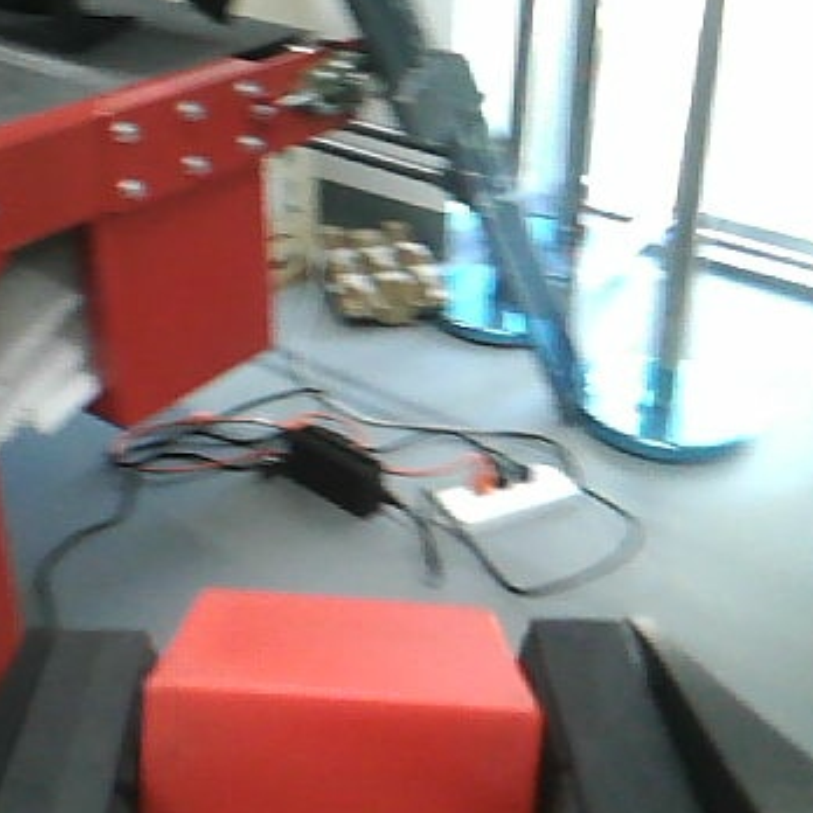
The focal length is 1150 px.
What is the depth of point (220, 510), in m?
1.756
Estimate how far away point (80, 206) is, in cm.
105.3
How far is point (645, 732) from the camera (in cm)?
9.3
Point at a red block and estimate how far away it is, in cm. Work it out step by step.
Location: (342, 746)
Edge pixels: (143, 788), (533, 788)
Apparent size = 533 - 143 = 390 px
Real size ≈ 3.2 cm
Depth = focal length × real size / apparent size = 1150 × 3.2 / 390 = 9.4 cm
